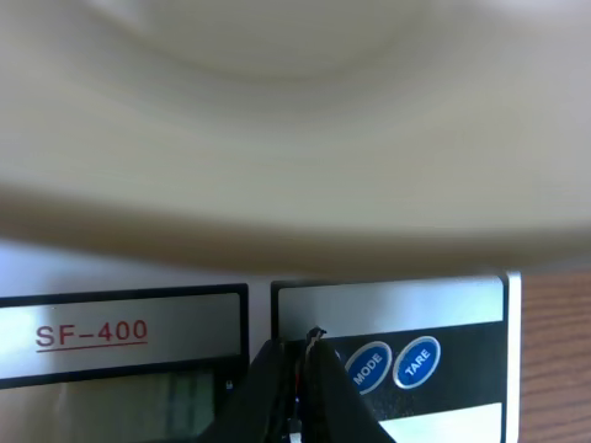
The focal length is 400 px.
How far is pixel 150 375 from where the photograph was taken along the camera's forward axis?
0.090 meters

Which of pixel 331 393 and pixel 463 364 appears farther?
pixel 463 364

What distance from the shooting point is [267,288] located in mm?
96

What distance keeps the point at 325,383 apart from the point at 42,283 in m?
0.063

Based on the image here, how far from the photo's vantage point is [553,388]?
13.6 cm

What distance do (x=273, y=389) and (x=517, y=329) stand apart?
0.263 feet

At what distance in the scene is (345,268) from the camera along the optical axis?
0.105 m

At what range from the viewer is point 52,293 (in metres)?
0.085

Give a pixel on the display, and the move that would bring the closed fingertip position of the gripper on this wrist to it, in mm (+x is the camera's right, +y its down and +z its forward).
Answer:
[74,394], offset (-48, 4, -9)

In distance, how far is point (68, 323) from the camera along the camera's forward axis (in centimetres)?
8.6

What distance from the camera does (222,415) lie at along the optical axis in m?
0.061

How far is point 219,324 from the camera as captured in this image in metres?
0.093

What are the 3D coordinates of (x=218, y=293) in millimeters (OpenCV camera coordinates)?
(-18, 17, 93)

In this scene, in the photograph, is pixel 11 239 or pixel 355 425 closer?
pixel 355 425

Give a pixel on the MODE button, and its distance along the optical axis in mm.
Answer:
[367, 364], 102 mm

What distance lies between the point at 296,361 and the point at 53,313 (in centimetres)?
5.5

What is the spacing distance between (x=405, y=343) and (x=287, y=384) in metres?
0.034

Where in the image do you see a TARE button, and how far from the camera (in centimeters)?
(419, 361), 10.6 centimeters

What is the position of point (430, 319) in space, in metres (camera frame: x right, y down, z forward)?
(0.036, 0.026, 0.106)

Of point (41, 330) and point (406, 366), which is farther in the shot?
point (406, 366)

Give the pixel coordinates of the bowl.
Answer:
[296, 137]
